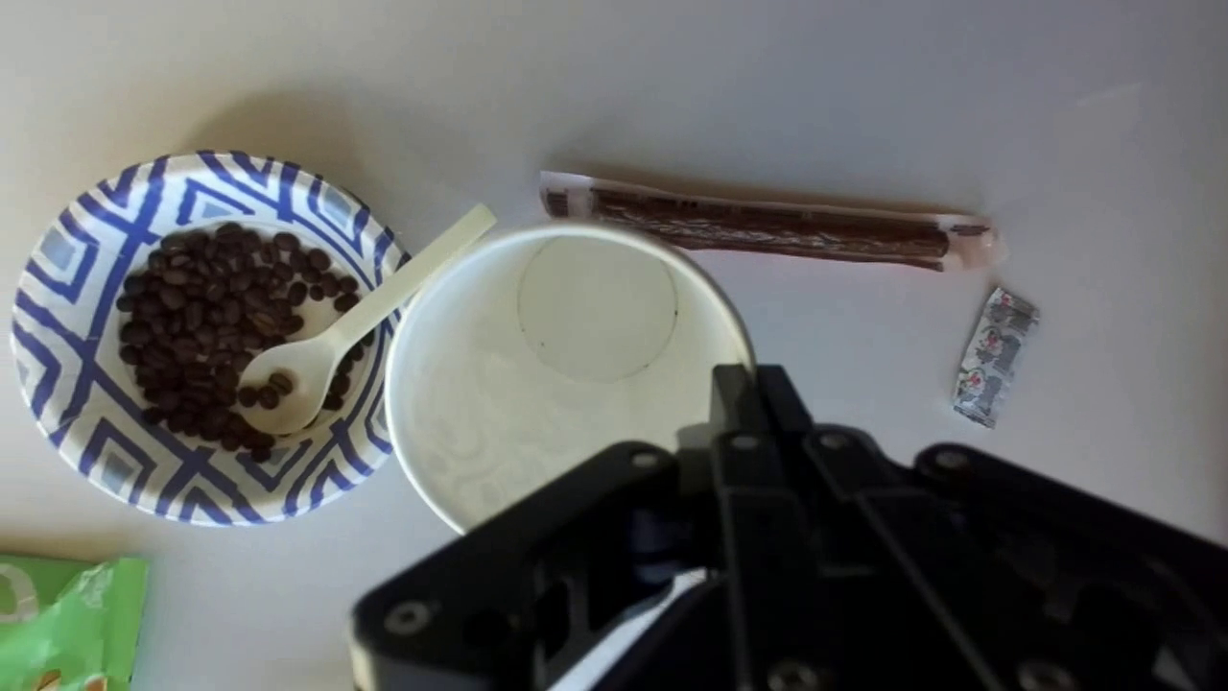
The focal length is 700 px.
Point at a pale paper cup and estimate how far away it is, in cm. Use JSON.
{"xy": [596, 307], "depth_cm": 22.8}
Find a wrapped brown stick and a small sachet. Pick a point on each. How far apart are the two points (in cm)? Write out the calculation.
Wrapped brown stick: pixel (767, 229), depth ≈ 35.5 cm
Small sachet: pixel (995, 358), depth ≈ 39.8 cm
Gap in the image plane ≈ 15.3 cm
Depth gap = 39.8 - 35.5 = 4.3 cm
Distance = √(gap in the image plane² + depth gap²) = √(15.3² + 4.3²) = 15.9 cm
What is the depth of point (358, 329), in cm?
29.4
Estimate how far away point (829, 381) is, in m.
0.38
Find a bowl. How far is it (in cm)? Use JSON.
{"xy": [59, 259], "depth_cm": 26.5}
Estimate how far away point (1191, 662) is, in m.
0.09
